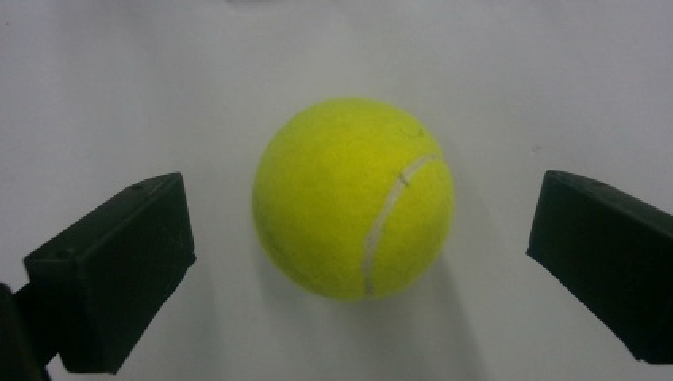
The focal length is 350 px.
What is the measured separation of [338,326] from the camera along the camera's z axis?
0.457 feet

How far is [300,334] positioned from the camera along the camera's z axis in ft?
0.454

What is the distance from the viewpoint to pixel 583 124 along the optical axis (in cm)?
16.1

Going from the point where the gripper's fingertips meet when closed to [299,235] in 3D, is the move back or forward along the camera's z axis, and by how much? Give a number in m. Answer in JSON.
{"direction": "back", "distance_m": 0.021}

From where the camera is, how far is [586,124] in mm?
161

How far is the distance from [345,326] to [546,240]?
8.5 centimetres

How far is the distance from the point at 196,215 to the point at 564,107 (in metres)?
0.179

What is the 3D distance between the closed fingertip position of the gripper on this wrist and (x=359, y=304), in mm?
49

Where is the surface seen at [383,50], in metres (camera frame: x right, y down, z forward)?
(0.024, -0.071, 0.174)

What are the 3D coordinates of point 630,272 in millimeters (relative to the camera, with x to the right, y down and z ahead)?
(56, 16, 65)

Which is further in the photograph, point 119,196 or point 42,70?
point 42,70

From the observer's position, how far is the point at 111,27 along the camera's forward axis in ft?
0.593

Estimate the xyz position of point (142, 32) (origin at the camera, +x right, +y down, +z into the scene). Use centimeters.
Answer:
(-10.2, -8.3, 17.9)

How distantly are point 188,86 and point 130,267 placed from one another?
128mm

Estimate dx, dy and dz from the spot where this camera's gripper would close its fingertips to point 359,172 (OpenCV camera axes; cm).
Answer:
(-0.3, -1.1, -2.5)

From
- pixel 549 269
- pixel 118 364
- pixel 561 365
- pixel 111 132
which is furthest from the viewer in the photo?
pixel 111 132

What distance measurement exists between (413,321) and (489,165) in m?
0.077

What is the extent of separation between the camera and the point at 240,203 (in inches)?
6.04

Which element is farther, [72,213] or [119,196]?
[72,213]

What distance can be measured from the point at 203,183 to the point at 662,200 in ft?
0.669

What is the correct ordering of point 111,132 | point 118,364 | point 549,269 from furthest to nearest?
point 111,132
point 549,269
point 118,364

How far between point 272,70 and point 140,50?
70 millimetres

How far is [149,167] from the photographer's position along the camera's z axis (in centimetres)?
15.9

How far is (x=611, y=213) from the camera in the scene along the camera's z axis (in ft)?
0.223

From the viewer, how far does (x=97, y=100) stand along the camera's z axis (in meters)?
0.169

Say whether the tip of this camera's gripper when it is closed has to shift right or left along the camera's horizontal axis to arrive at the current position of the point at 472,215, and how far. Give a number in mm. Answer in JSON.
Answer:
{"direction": "right", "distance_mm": 51}

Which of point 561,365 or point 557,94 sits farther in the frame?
point 557,94
